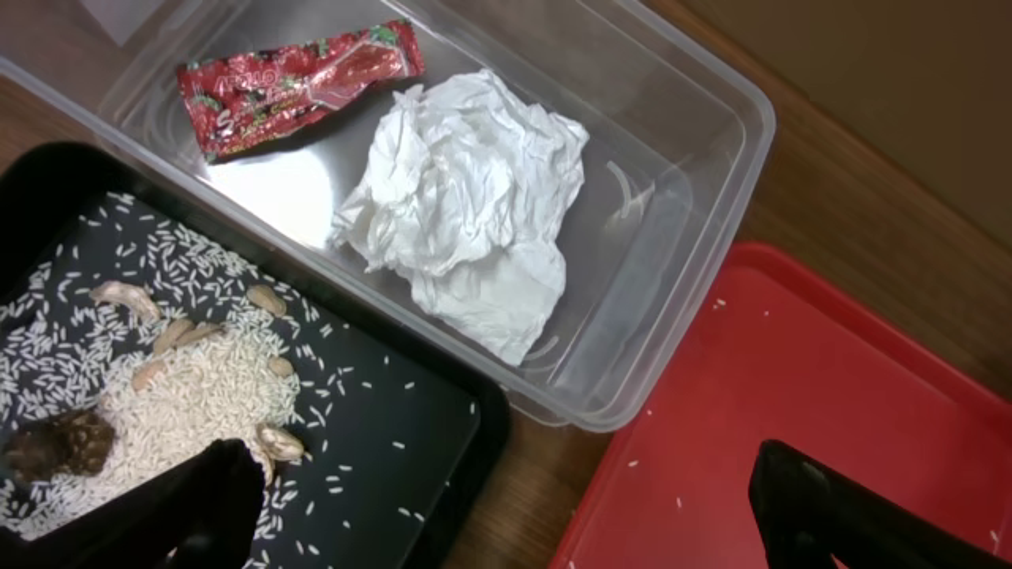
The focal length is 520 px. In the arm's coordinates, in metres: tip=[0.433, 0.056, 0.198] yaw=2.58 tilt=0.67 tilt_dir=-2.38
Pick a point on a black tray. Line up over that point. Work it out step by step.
Black tray: pixel (57, 182)
Where the gripper would land: (435, 411)
Offset right in the image ≈ -0.195 m
Offset up in the image ≈ 0.113 m
Image right, in the arm's axes = (cos(yaw), sin(yaw)) = (cos(2.58), sin(2.58)) = (-0.846, 0.533)
Image up, in the arm's axes = (-sin(yaw), cos(yaw)) = (-0.533, -0.846)
Move = offset right · image right + offset up · image up = -0.195 · (-0.846, 0.533) + 0.113 · (-0.533, -0.846) = (0.105, -0.200) m
Goal = tip + move = (0.433, 0.056) + (0.105, -0.200) = (0.538, -0.144) m
Length of the move = √(0.105² + (-0.200)²) = 0.226 m
Lined up already (within 0.02 m)? 0.226 ≥ 0.02, so no
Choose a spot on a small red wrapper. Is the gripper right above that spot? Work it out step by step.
Small red wrapper: pixel (258, 94)
Where the gripper would land: (435, 411)
Offset right in the image ≈ -0.108 m
Offset up in the image ≈ 0.177 m
Image right, in the arm's axes = (cos(yaw), sin(yaw)) = (cos(2.58), sin(2.58)) = (-0.846, 0.533)
Image up, in the arm's axes = (-sin(yaw), cos(yaw)) = (-0.533, -0.846)
Move = offset right · image right + offset up · image up = -0.108 · (-0.846, 0.533) + 0.177 · (-0.533, -0.846) = (-0.003, -0.207) m
Goal = tip + move = (0.433, 0.056) + (-0.003, -0.207) = (0.430, -0.151) m
Length of the move = √((-0.003)² + (-0.207)²) = 0.207 m
Lined up (within 0.02 m)? 0.207 ≥ 0.02, so no
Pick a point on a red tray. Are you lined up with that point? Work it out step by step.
Red tray: pixel (792, 370)
Where the gripper would land: (435, 411)
Offset right in the image ≈ 0.237 m
Offset up in the image ≈ 0.026 m
Image right, in the arm's axes = (cos(yaw), sin(yaw)) = (cos(2.58), sin(2.58)) = (-0.846, 0.533)
Image up, in the arm's axes = (-sin(yaw), cos(yaw)) = (-0.533, -0.846)
Move = offset right · image right + offset up · image up = 0.237 · (-0.846, 0.533) + 0.026 · (-0.533, -0.846) = (-0.214, 0.104) m
Goal = tip + move = (0.433, 0.056) + (-0.214, 0.104) = (0.219, 0.160) m
Length of the move = √((-0.214)² + 0.104²) = 0.238 m
Lined up (within 0.02 m)? 0.238 ≥ 0.02, so no
